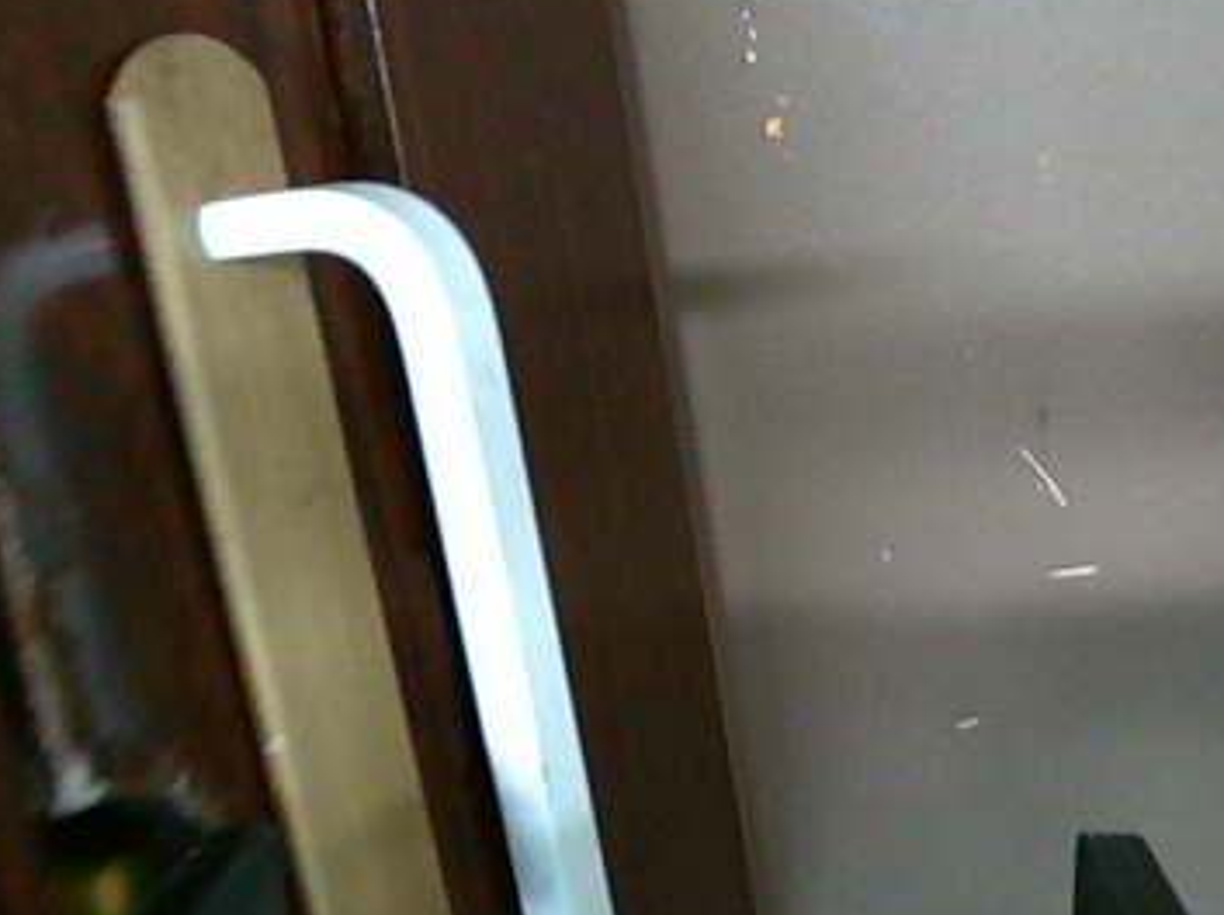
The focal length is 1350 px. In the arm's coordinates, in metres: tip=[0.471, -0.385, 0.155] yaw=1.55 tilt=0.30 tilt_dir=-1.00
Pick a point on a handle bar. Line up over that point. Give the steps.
Handle bar: at (497, 656)
Spot straight below the gripper: (896, 445)
Offset right in the picture ≈ -0.025 m
Offset up in the picture ≈ 0.021 m (measured parallel to the ground, though from here the point appears below the landing spot)
Picture right, in the arm's axes = (cos(yaw), sin(yaw)) = (cos(1.55), sin(1.55)) = (0.021, 1.000)
Picture up, in the arm's axes = (-sin(yaw), cos(yaw)) = (-1.000, 0.021)
Move = offset right × picture right + offset up × picture up = -0.025 × (0.021, 1.000) + 0.021 × (-1.000, 0.021) = (-0.022, -0.025) m
Target = tip + move = (0.471, -0.385) + (-0.022, -0.025) = (0.449, -0.410) m
Length of the move = √((-0.022)² + (-0.025)²) = 0.033 m
Lined up to begin with (within 0.02 m)? 0.033 ≥ 0.02, so no
